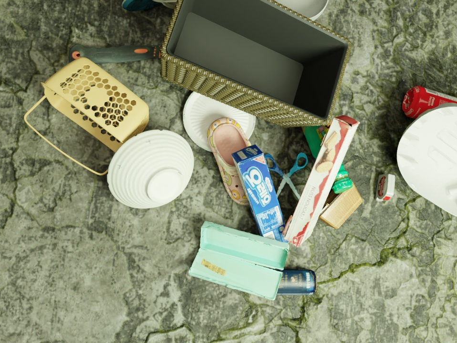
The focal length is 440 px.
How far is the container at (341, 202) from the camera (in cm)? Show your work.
Edges: (355, 184), (322, 221)
Real size ≈ 11.0 cm
Size in the image = sqrt((355 - 322)^2 + (221 - 184)^2) = 50 px
Depth = focal length * real size / size in the image = 440 * 11.0 / 50 = 96.8 cm
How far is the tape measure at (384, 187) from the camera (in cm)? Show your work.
Edges: (387, 173), (383, 201)
Real size ≈ 6.3 cm
Size in the image = sqrt((387 - 383)^2 + (201 - 173)^2) = 28 px
Depth = focal length * real size / size in the image = 440 * 6.3 / 28 = 99.0 cm
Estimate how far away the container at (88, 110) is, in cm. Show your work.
Edges: (40, 83), (121, 145)
Real size ≈ 19.7 cm
Size in the image = sqrt((121 - 40)^2 + (145 - 83)^2) = 102 px
Depth = focal length * real size / size in the image = 440 * 19.7 / 102 = 85.0 cm
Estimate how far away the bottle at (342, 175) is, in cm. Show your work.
Edges: (313, 126), (342, 192)
Real size ≈ 15.7 cm
Size in the image = sqrt((342 - 313)^2 + (192 - 126)^2) = 72 px
Depth = focal length * real size / size in the image = 440 * 15.7 / 72 = 95.9 cm
